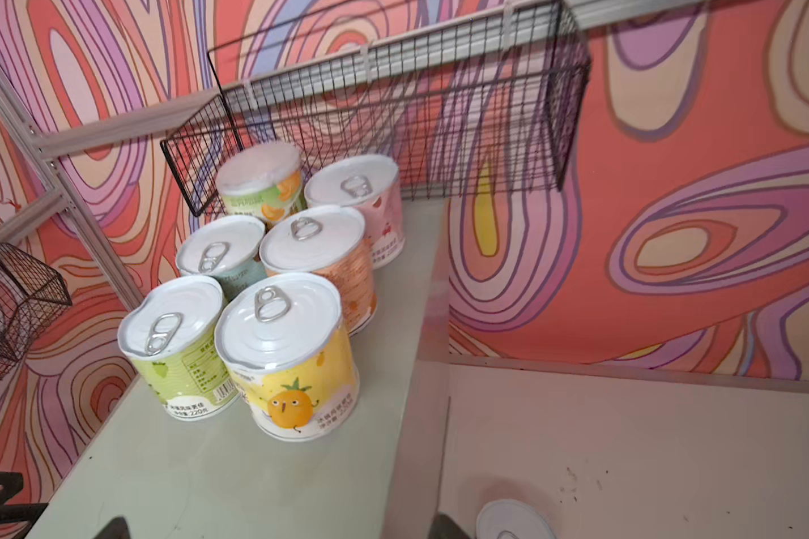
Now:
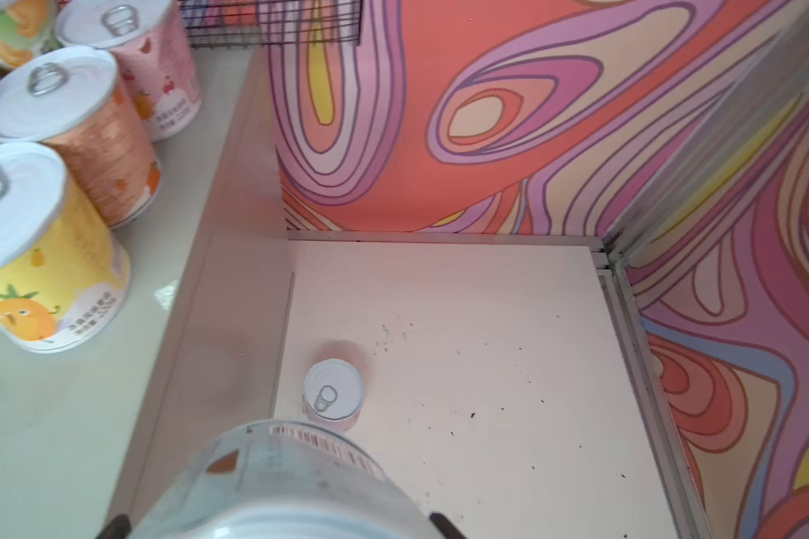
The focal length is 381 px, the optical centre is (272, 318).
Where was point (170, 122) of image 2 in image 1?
[382, 256]
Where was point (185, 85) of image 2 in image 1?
[397, 228]
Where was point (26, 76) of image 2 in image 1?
[288, 226]
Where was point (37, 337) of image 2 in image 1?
[291, 426]
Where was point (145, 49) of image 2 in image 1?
[376, 205]
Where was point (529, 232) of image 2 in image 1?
[765, 375]
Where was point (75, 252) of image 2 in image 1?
[340, 356]
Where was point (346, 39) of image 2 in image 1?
[514, 185]
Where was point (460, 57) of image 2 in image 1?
[647, 193]
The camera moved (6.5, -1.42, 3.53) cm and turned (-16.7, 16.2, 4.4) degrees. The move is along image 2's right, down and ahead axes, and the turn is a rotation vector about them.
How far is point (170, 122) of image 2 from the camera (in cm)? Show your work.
Same point in image 1: (382, 256)
Lens distortion: small, but non-square pixels can throw off triangulation
Depth by eye ≈ 26.3 cm
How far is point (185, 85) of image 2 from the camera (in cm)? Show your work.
Same point in image 1: (397, 228)
Lens distortion: small, but non-square pixels can throw off triangulation
Depth by eye ≈ 25.9 cm
